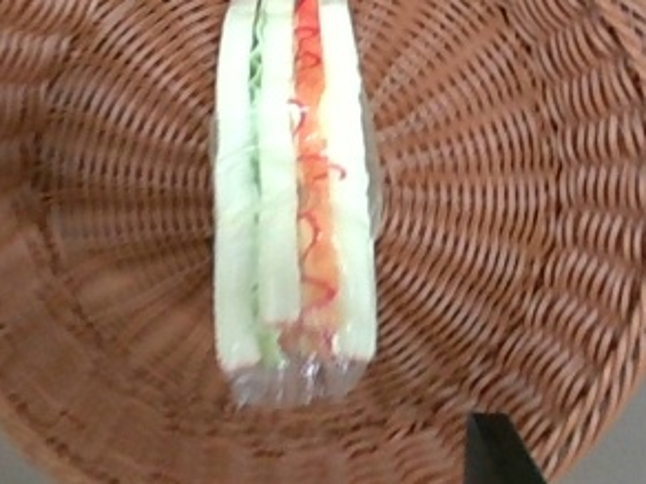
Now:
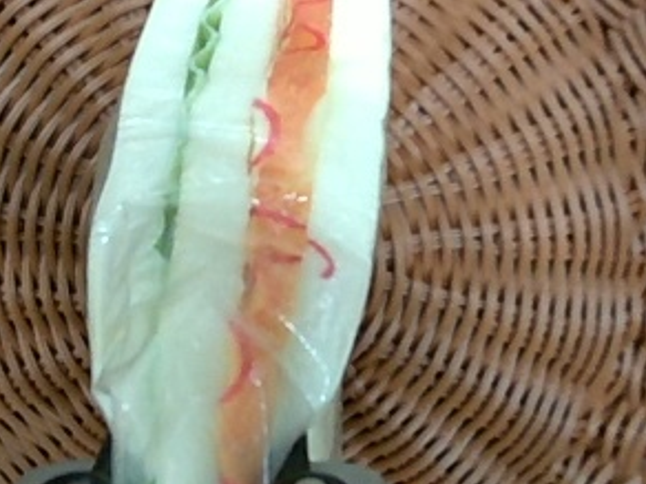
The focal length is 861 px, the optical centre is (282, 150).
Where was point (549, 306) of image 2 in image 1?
[493, 193]
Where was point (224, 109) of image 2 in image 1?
[273, 106]
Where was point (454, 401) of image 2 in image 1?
[442, 263]
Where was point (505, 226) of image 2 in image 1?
[456, 146]
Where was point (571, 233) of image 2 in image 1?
[500, 144]
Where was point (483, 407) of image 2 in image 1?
[461, 265]
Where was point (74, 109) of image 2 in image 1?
[174, 111]
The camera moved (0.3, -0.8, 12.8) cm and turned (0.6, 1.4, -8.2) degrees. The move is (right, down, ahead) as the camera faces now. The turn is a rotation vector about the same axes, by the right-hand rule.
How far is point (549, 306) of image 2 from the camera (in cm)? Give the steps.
In image 1: (493, 193)
Lens distortion: small
Without the rotation = (493, 193) rotated by (-0.6, -1.4, 8.2) degrees = (462, 230)
Disparity in x = 462 − 549 = -87 px
Pixels from centre = 462 − 282 = 180 px
Depth = (focal length × move right − pixels from centre × move ahead) / disparity = (861 × 0.3 − 180 × 12.8) / (-87) = (258.3 − 2304) / (-87) = -2045.7 / (-87) = 23.5 cm
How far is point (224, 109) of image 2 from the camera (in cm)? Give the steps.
In image 1: (273, 106)
Lens distortion: small
Without the rotation = (273, 106) rotated by (-0.6, -1.4, 8.2) degrees = (258, 113)
Disparity in x = 258 − 224 = 34 px
Pixels from centre = 258 − 282 = -24 px
Depth = (focal length × move right − pixels from centre × move ahead) / disparity = (861 × 0.3 − (-24) × 12.8) / 34 = (258.3 − (-307.2)) / 34 = 565.5 / 34 = 16.6 cm
